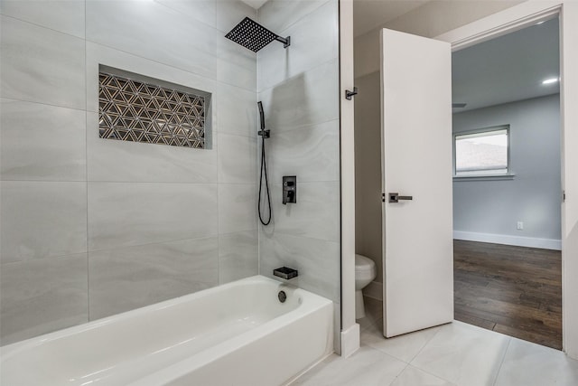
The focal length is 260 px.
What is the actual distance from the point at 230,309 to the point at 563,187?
7.50 feet

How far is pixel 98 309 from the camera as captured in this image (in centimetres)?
144

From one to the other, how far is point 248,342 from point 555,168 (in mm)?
5473

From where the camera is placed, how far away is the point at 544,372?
1.45m

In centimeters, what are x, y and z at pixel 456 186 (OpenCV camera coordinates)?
(337, -13, 526)

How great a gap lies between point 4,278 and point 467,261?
4554mm

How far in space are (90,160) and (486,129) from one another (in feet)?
19.6

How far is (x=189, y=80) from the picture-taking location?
1.78 metres

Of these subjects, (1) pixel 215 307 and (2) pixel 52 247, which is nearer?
(2) pixel 52 247

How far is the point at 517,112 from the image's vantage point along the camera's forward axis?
180 inches

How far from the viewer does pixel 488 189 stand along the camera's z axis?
4852mm

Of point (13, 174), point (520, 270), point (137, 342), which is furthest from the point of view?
point (520, 270)

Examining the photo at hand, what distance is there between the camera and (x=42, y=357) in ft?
3.96

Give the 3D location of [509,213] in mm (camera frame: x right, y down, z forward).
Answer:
(3872, 364, 4586)

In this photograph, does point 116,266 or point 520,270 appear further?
point 520,270

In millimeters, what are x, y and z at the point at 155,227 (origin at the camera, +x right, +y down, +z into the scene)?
(-834, 215, 1637)

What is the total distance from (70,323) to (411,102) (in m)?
2.48

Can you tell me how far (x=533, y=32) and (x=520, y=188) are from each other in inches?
114

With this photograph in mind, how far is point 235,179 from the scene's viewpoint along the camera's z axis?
204 cm

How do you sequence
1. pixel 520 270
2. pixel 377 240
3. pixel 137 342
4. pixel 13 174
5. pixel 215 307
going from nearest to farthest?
pixel 13 174
pixel 137 342
pixel 215 307
pixel 377 240
pixel 520 270

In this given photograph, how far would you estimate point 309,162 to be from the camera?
1807mm

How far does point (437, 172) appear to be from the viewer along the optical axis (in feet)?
6.44
